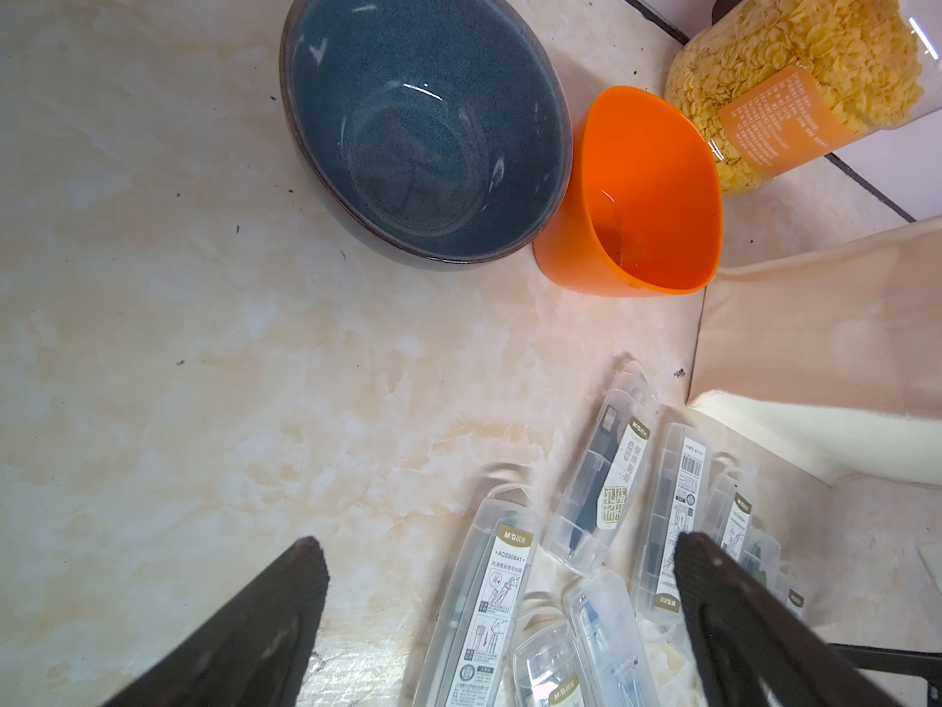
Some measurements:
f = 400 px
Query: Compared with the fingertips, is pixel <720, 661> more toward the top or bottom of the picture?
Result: bottom
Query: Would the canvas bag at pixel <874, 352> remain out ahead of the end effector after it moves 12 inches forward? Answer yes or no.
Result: no
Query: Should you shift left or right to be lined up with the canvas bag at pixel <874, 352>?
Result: right
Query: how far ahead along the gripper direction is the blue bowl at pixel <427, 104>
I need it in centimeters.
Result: ~20.6 centimeters
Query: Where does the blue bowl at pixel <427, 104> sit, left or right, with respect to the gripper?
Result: left
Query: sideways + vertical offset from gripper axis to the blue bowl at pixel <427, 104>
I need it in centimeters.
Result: left 4.1 centimeters, up 9.9 centimeters
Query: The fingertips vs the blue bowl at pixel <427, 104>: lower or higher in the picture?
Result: lower
